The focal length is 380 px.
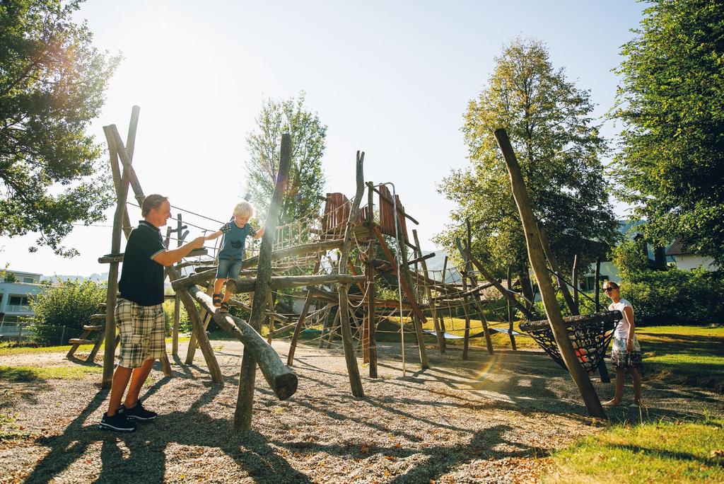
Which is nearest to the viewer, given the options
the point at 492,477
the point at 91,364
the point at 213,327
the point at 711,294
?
the point at 492,477

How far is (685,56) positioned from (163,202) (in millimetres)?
16144

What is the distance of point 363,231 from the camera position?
9039 mm

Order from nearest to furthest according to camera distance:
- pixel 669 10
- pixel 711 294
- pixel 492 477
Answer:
1. pixel 492 477
2. pixel 669 10
3. pixel 711 294

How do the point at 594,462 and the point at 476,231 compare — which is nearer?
the point at 594,462

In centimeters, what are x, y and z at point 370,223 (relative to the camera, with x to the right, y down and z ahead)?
(20, -41, 870)

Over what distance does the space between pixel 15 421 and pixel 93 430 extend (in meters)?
1.01

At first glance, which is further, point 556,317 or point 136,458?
point 556,317

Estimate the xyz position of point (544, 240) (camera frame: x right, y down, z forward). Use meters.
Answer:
(3.73, -0.02, 7.78)

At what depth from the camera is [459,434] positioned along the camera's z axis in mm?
4281

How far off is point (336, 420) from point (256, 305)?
1942 millimetres

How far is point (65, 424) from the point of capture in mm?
4410

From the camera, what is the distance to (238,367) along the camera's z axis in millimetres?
9492

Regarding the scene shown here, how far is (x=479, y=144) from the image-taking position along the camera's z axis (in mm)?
24062

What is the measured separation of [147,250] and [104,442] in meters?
1.99

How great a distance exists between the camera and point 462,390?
705cm

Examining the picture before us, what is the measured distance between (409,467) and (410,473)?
5.0 inches

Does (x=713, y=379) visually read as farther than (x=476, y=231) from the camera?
No

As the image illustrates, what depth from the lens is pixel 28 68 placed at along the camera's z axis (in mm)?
13930

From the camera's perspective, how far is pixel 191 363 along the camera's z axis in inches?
384

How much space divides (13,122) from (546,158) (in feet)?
78.4

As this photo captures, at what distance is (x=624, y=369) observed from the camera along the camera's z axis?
19.1ft

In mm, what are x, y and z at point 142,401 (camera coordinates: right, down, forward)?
(-3299, 2396, 5699)
